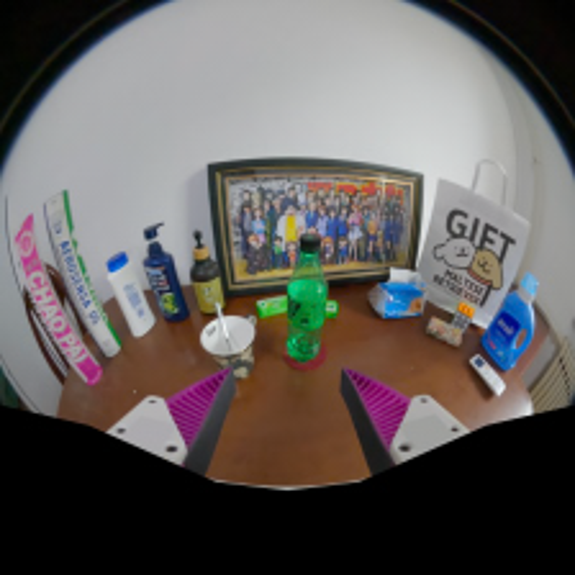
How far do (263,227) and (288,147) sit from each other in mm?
228

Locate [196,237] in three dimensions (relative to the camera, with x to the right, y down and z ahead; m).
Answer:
(-0.197, -0.106, 0.448)

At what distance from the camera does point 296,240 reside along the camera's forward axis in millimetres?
575

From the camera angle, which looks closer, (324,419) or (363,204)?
(324,419)

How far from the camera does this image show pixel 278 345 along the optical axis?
0.47 metres

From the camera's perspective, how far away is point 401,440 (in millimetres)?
64

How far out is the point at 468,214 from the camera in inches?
15.94

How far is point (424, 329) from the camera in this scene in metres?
0.49

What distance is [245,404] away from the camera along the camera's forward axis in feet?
1.15

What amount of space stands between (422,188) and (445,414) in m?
0.69

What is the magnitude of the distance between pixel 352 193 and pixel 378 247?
7.16 inches

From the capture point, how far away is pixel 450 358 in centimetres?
40.2

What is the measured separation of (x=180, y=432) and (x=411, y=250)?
75.0 centimetres

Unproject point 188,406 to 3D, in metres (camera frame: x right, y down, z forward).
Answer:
(-0.052, 0.063, 0.097)

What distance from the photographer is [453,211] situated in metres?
0.44

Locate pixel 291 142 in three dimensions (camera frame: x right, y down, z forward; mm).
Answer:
(9, -378, 501)

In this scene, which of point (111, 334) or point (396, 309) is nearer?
point (111, 334)

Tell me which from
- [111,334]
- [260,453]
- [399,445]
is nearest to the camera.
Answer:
[399,445]

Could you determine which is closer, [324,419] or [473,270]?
[324,419]

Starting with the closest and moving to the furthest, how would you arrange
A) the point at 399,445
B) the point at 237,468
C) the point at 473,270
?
the point at 399,445, the point at 237,468, the point at 473,270

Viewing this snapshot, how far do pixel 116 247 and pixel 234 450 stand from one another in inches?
24.99

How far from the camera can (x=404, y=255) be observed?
66.1 cm

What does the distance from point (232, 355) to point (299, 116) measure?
580 millimetres
